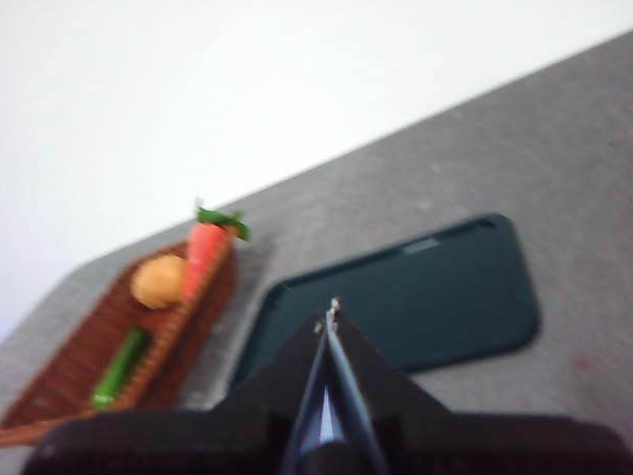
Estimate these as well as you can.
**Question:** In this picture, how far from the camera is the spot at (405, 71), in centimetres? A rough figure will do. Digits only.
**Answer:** 70

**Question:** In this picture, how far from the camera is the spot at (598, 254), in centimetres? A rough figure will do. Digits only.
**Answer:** 34

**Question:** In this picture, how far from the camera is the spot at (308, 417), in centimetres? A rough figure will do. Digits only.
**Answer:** 9

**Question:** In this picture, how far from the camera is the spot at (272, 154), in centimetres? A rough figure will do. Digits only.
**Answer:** 81

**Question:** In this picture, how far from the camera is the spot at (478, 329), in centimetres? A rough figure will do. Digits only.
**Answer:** 33

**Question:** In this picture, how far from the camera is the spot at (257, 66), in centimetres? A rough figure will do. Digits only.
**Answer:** 73

